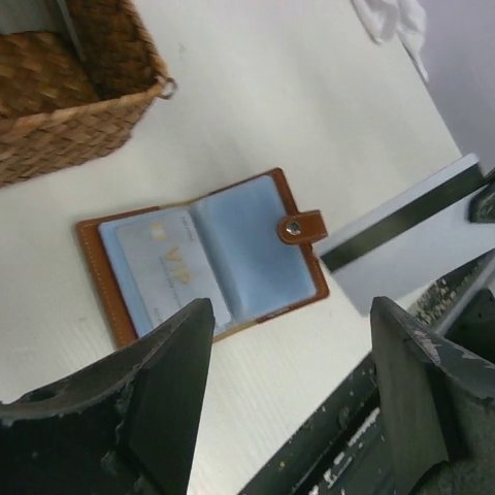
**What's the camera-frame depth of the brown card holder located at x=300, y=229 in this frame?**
approx. 0.312 metres

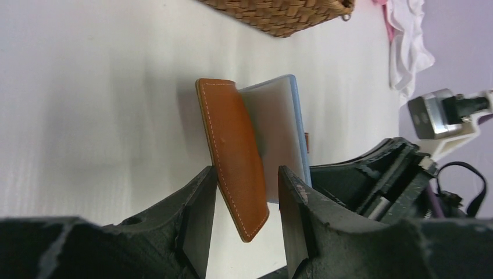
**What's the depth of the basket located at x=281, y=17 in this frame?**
approx. 0.223 metres

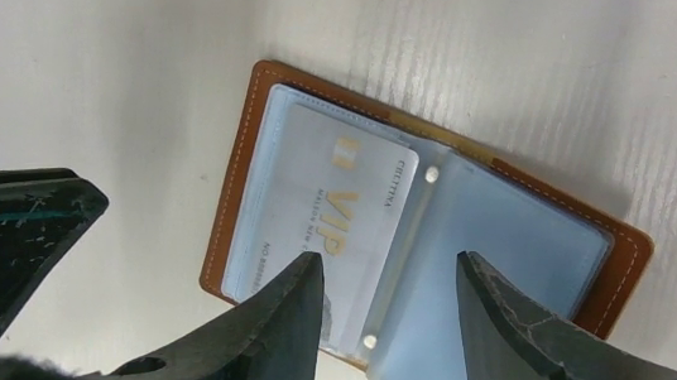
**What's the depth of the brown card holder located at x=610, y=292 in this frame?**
approx. 0.173 metres

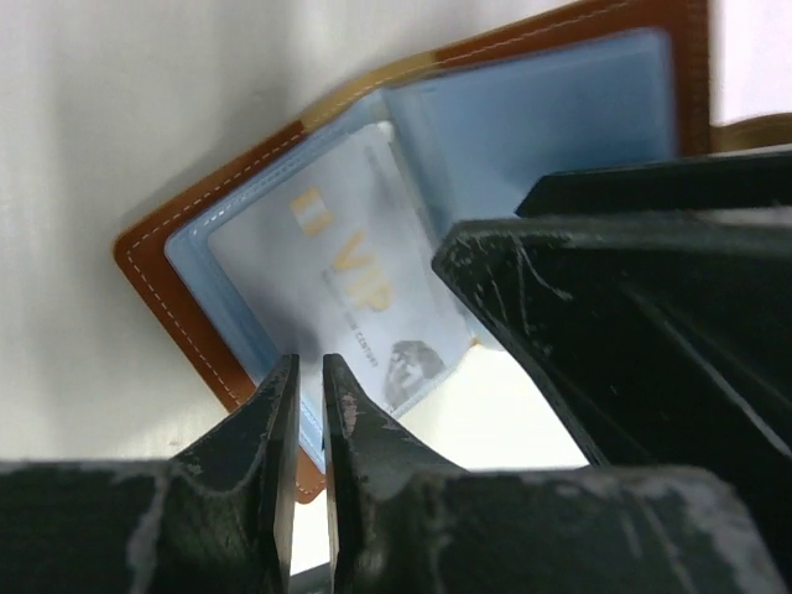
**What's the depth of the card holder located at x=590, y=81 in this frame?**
approx. 0.113 metres

